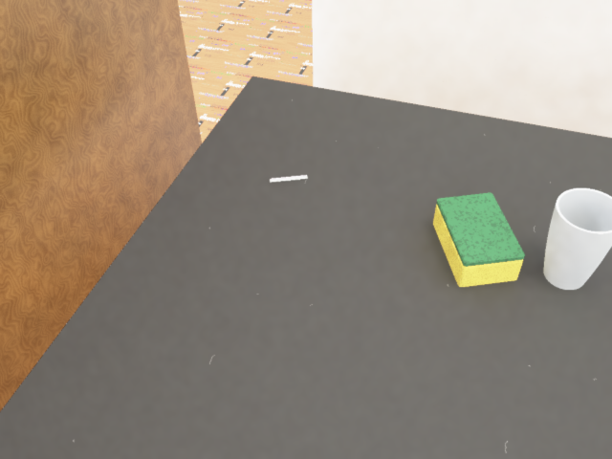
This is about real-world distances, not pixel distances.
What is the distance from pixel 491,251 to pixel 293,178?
~23.0cm
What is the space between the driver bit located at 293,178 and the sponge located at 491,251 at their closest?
~14.5cm
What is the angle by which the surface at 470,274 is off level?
~90 deg
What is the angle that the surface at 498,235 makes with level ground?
~0 deg
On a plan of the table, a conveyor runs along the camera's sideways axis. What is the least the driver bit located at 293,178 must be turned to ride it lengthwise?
~7 deg
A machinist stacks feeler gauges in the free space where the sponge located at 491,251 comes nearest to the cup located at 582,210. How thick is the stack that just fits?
~2.2cm
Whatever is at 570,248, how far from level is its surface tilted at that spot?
~85 deg
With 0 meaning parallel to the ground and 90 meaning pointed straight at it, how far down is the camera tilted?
~45 deg
